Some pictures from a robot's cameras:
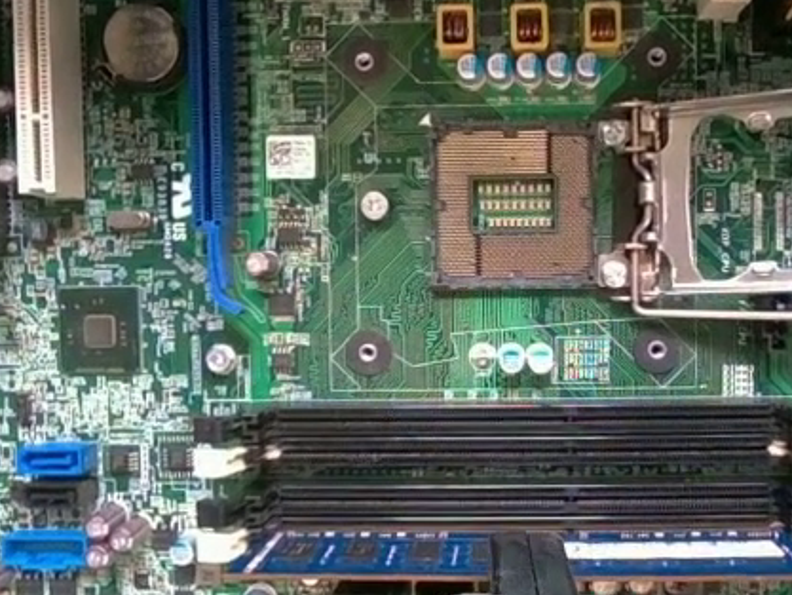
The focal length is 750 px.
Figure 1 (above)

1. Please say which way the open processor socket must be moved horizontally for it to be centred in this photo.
Left.
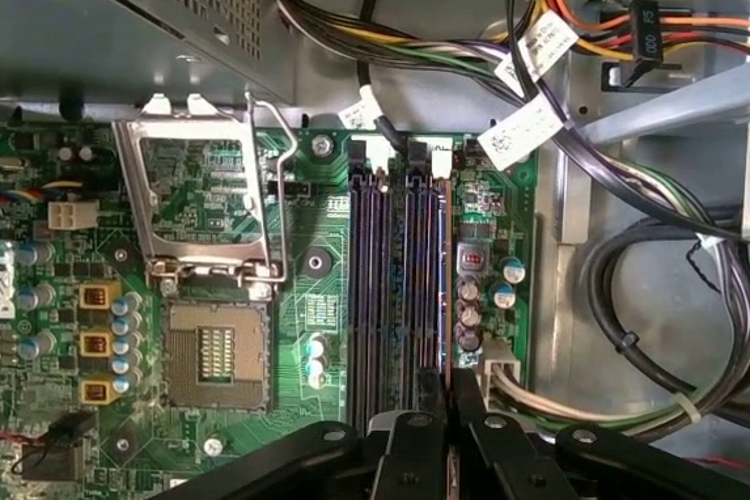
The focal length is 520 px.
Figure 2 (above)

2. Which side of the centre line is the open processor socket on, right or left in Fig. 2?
Left.
